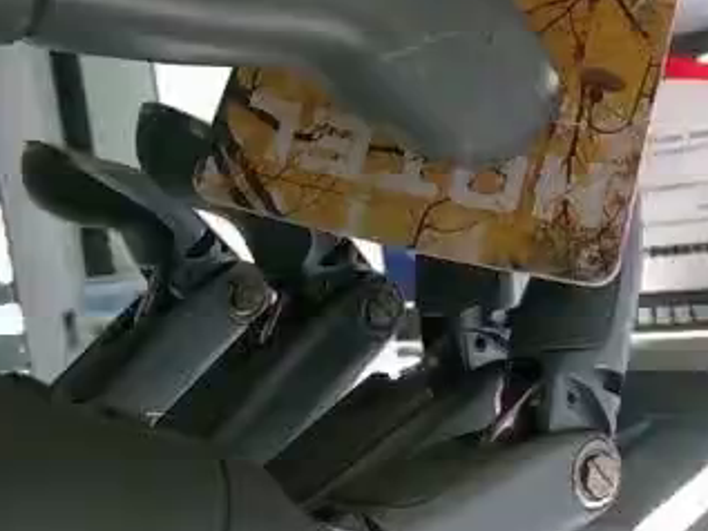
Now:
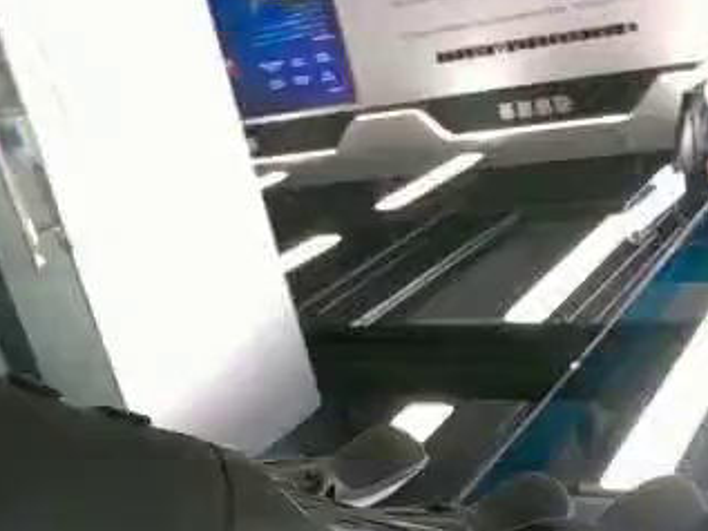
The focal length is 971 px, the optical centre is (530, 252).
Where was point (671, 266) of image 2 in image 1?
out of view
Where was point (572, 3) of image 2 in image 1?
out of view
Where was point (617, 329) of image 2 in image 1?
out of view
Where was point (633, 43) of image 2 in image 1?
out of view
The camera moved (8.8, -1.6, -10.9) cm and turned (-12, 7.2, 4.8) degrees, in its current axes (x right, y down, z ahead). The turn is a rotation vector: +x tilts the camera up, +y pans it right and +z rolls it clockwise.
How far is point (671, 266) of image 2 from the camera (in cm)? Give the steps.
Same point in image 1: out of view, so can't triangulate
Depth ≈ 445.8 cm
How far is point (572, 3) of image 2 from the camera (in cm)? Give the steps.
Same point in image 1: out of view, so can't triangulate
Depth ≈ 637.3 cm
